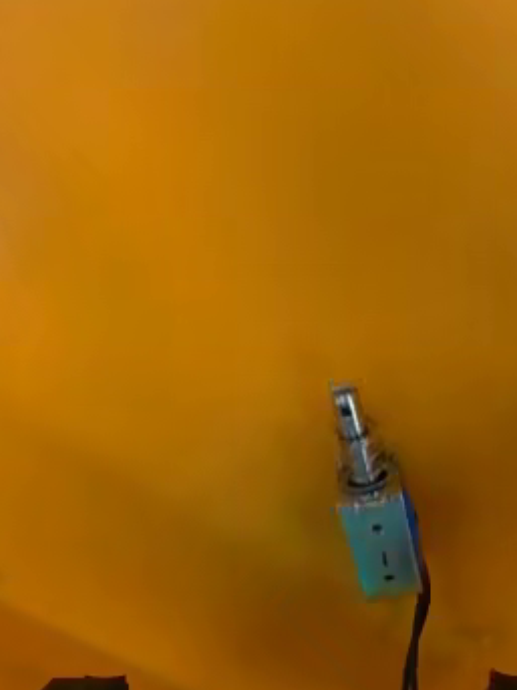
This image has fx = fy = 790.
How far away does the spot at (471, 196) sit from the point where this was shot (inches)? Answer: ~5.5 inches
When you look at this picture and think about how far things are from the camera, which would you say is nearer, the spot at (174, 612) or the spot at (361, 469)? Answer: the spot at (361, 469)
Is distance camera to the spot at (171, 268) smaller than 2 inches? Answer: no
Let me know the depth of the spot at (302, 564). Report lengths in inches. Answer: ~7.4 inches
